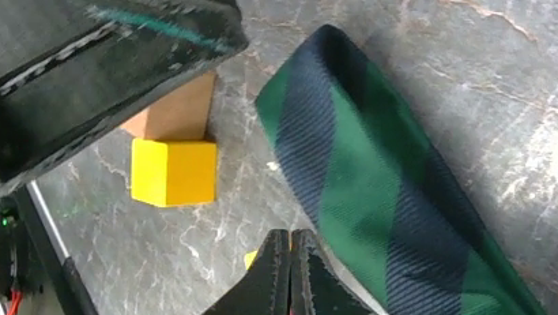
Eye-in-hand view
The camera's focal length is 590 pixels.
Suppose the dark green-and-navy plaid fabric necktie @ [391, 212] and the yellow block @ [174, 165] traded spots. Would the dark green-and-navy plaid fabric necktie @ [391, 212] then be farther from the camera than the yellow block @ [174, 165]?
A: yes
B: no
A: yes

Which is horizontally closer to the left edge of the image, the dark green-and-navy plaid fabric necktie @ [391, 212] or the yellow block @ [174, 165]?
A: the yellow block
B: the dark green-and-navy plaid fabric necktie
A: the yellow block

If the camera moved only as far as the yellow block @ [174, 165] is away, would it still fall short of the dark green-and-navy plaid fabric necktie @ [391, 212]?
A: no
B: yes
A: no

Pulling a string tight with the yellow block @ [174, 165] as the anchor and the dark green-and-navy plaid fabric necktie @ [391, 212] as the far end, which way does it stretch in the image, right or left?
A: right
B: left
A: right

